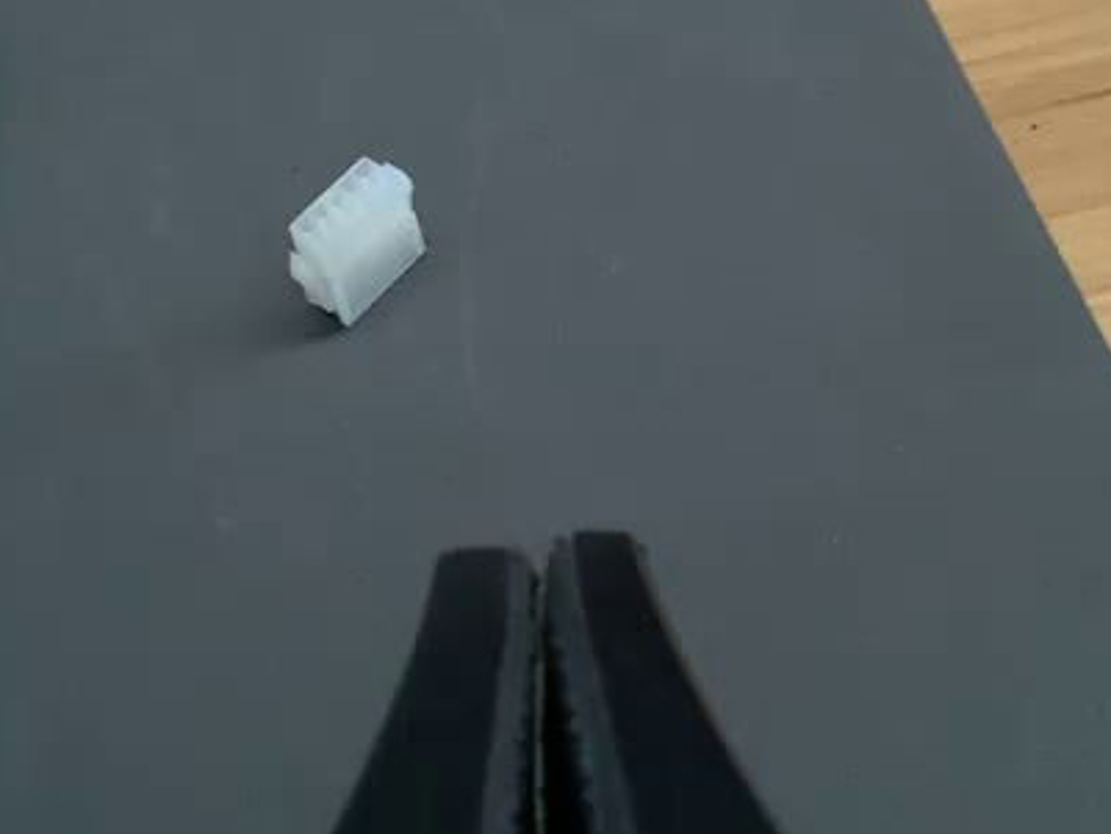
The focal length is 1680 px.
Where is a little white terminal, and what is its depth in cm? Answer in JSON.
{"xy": [356, 236], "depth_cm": 32.9}
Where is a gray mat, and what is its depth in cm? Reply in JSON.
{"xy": [405, 461], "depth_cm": 31.8}
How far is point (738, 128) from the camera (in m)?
0.361
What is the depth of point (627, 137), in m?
0.364
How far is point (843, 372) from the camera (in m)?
0.318
